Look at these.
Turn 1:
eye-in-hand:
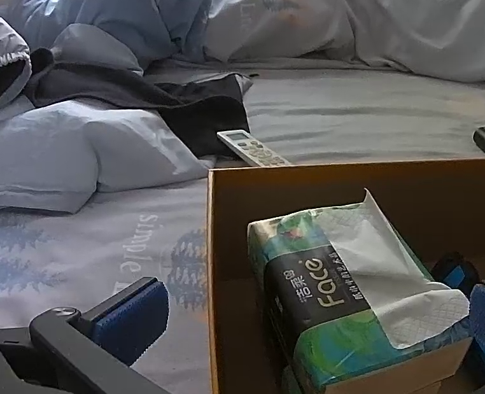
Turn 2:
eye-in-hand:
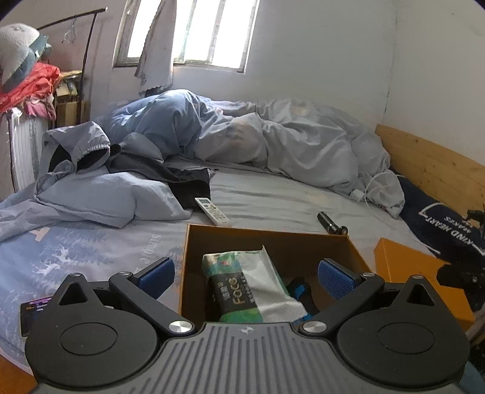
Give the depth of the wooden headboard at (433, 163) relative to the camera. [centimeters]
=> 92.1 cm
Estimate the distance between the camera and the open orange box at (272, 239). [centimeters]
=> 35.6 cm
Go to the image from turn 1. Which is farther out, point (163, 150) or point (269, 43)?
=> point (269, 43)
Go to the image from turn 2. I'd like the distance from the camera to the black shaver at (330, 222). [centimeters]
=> 63.1 cm
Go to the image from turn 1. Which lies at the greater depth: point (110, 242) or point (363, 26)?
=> point (363, 26)
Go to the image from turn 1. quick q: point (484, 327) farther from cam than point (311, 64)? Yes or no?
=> no
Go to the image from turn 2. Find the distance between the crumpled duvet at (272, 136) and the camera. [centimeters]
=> 99.7 cm
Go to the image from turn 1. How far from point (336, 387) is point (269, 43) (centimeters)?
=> 81.7 cm
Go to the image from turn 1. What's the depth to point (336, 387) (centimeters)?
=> 21.5 cm
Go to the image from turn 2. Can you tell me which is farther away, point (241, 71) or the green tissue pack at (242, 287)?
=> point (241, 71)
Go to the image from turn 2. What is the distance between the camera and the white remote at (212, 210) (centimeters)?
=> 57.4 cm
